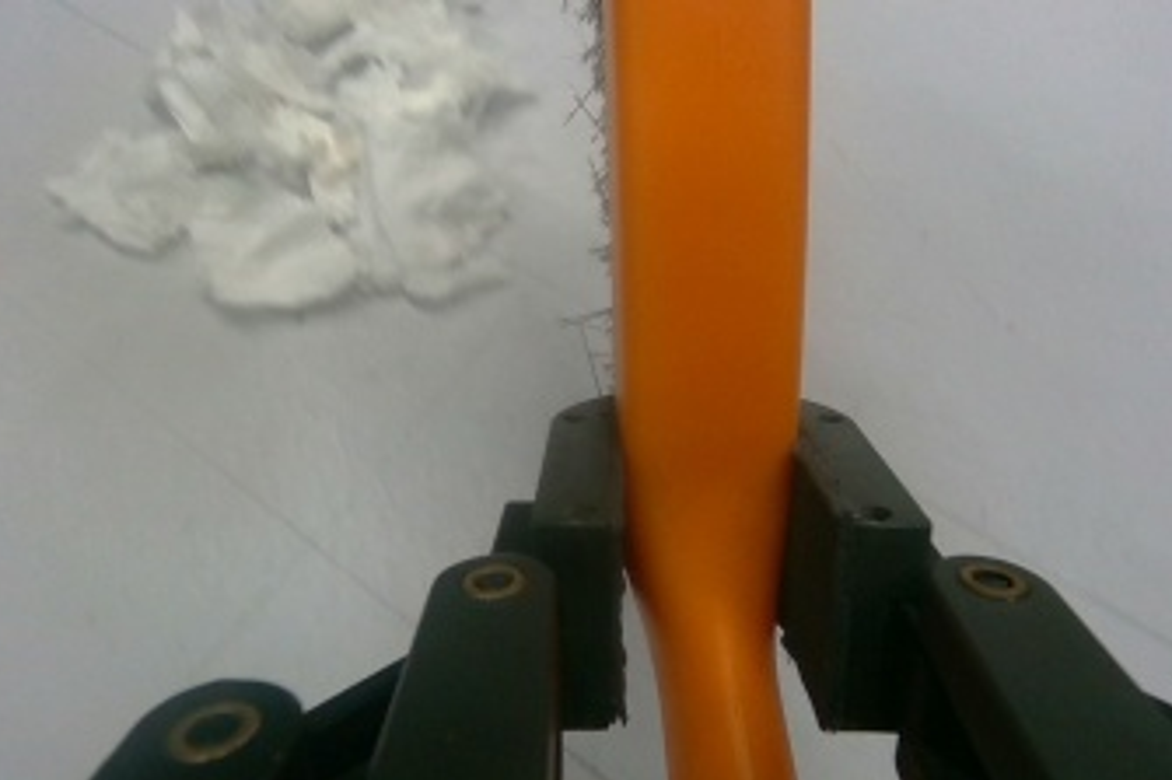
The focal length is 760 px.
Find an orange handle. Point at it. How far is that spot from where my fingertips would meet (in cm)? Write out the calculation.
Where the fingertips would meet: pixel (688, 463), depth ≈ 11.2 cm
Orange handle: pixel (708, 61), depth ≈ 7.9 cm
Forward = object depth - fingertip depth = 7.9 - 11.2 = -3.3 cm
Right of the fingertips ≈ 0.0 cm
Down from the fingertips ≈ -4.4 cm
Total distance = √(forward² + right² + down²) = √((-3.3)² + 0.0² + (-4.4)²) = 5.5 cm
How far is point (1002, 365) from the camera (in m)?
0.195
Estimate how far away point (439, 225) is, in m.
0.223
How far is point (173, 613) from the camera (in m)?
0.181
